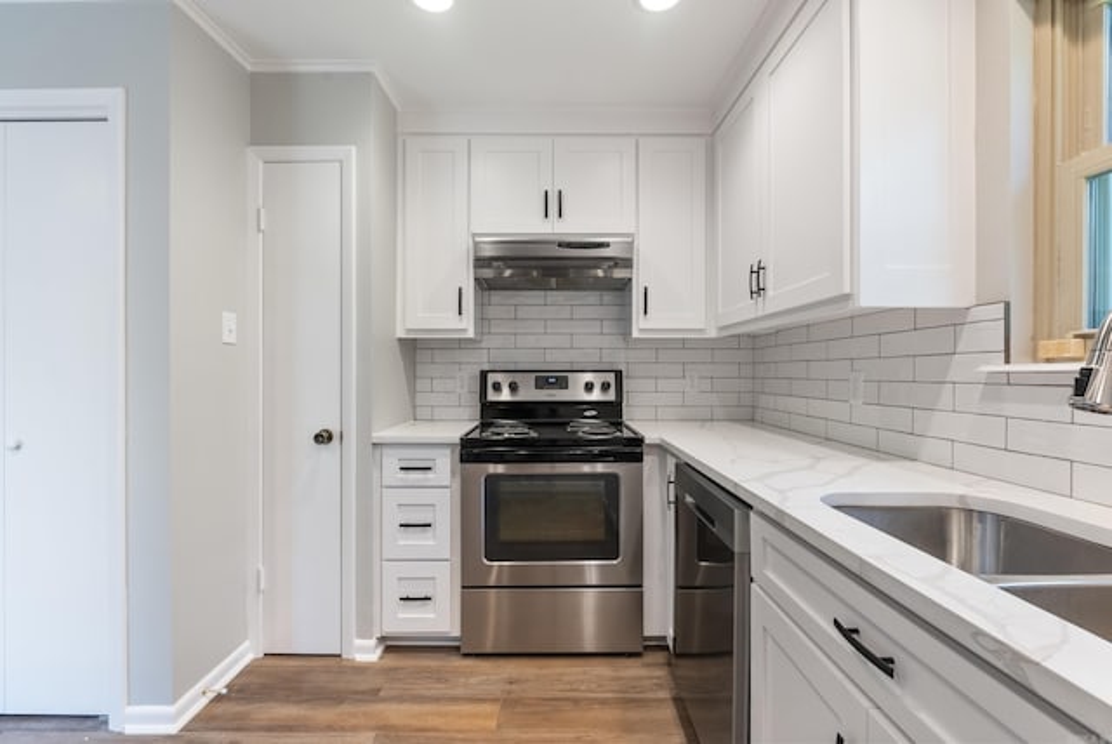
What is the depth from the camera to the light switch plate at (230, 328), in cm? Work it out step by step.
Edges: (229, 311), (229, 344)
Real span parallel to the image plane ≈ 12.8 cm
Span in the image = 344 - 311 = 33 px
Focal length ≈ 520 px
Distance from the camera = focal length * real span / span in the image = 520 * 12.8 / 33 = 201.7 cm
